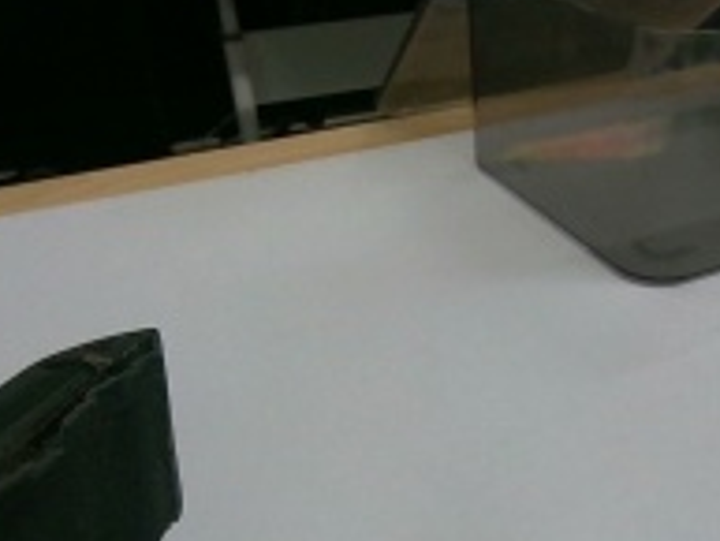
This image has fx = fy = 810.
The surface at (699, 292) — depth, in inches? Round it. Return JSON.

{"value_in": 12}

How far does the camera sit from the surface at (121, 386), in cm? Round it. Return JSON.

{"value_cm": 8}

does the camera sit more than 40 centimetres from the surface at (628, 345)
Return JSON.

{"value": false}

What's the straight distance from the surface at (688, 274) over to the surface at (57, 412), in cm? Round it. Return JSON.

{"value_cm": 28}

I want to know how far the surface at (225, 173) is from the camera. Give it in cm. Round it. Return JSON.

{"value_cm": 46}

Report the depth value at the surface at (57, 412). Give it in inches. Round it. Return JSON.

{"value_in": 3}

